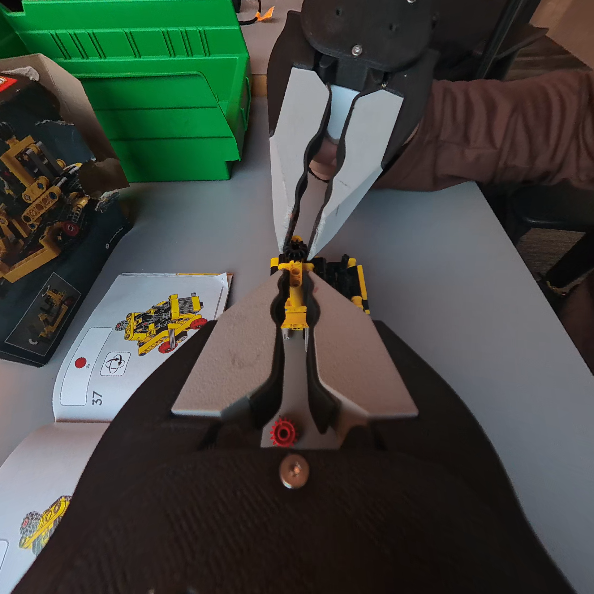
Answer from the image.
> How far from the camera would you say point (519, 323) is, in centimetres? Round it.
Roughly 20cm from the viewpoint.
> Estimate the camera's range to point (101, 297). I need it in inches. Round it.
That's 8in.
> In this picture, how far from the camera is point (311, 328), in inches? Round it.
Approximately 4in.
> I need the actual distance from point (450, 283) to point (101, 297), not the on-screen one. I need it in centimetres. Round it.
Roughly 30cm.
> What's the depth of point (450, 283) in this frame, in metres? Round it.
Somewhere near 0.22m.
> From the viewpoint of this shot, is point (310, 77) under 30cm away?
yep
